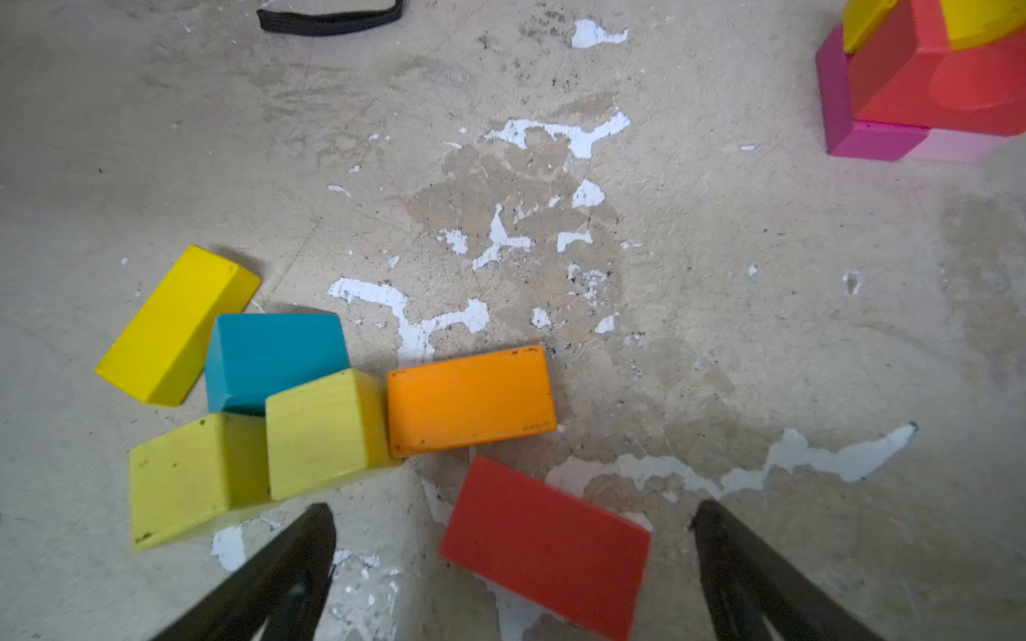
the orange brick at x=472, y=399 size along longest axis (cm): 5.7
closer to camera (the long yellow brick at x=178, y=325 vs the flat red brick at x=546, y=546): flat red brick
measured depth of the teal block (cm): 13.0
measured depth of the orange brick at x=472, y=399 (cm): 12.4
